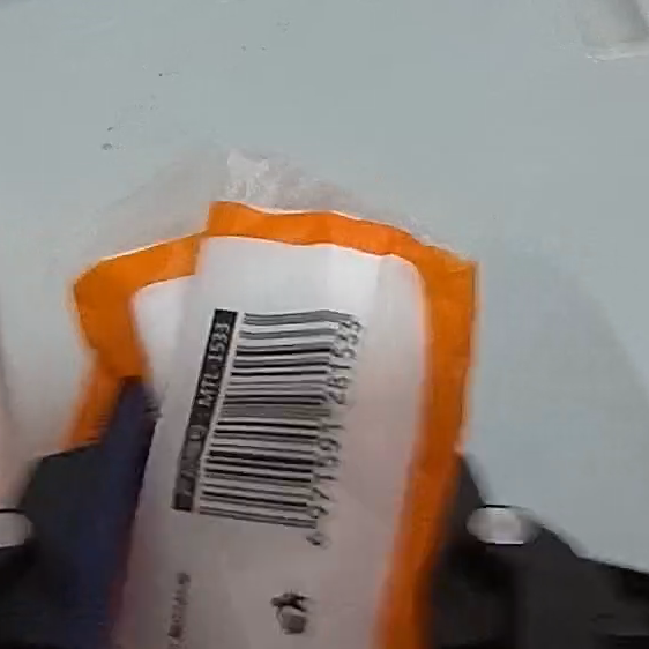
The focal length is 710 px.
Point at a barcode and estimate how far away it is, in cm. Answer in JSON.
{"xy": [268, 444], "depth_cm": 9.0}
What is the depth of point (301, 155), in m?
0.154
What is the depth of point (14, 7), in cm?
19.3
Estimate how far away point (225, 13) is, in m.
0.175
